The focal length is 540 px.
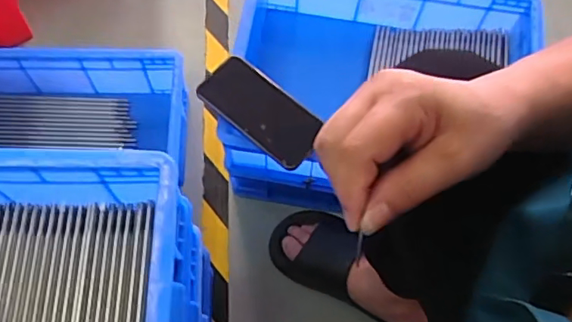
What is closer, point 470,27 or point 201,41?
point 470,27

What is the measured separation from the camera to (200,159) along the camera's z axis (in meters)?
0.867

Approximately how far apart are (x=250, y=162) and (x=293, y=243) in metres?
0.129

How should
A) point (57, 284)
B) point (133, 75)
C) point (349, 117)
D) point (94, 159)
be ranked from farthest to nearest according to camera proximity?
point (133, 75) > point (57, 284) > point (94, 159) > point (349, 117)

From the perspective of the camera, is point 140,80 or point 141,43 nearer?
point 140,80

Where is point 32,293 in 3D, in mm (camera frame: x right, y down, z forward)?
(-217, 114, 461)

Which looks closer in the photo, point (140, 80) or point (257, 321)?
point (257, 321)

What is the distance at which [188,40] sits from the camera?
102.9 cm

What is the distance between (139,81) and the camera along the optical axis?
2.828 feet

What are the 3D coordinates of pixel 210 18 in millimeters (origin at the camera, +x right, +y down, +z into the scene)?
(-136, -258, 971)

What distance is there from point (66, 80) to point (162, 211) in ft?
1.797

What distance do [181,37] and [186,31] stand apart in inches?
0.61

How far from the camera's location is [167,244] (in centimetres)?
39.6

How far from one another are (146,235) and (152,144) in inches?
16.50

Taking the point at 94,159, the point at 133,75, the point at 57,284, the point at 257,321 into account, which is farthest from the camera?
the point at 133,75

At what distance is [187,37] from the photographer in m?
1.028

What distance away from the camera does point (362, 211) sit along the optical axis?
0.930 feet

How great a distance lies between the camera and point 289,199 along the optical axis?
83.8 centimetres

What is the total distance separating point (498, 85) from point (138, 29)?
82.4cm

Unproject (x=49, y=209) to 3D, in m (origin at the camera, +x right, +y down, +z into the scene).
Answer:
(-0.214, 0.044, 0.487)

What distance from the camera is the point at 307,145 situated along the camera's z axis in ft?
2.109

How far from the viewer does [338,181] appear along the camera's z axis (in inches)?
11.54

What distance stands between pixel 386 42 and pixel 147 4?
18.76 inches
